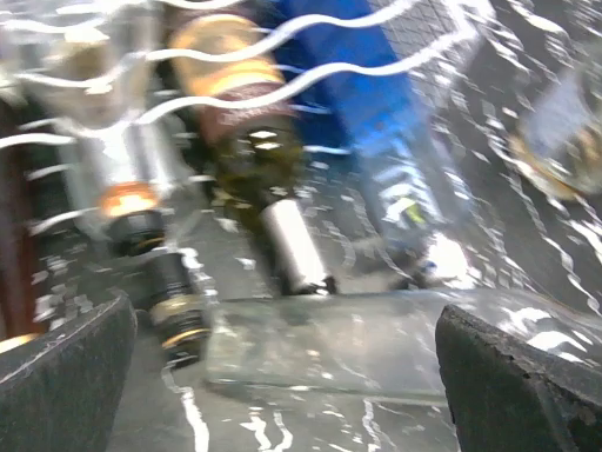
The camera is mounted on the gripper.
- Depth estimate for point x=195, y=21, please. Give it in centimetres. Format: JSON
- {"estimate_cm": 35.5}
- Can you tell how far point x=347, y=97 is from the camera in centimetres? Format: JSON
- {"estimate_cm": 36.8}
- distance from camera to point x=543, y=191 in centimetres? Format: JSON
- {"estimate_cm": 44.3}
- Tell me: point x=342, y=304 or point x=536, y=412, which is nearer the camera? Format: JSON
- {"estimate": "point x=536, y=412"}
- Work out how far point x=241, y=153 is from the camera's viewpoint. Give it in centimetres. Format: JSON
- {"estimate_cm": 34.3}
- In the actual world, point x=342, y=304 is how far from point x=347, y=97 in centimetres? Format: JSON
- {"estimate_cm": 15.0}
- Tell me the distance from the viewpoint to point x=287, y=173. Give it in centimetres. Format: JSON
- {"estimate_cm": 35.4}
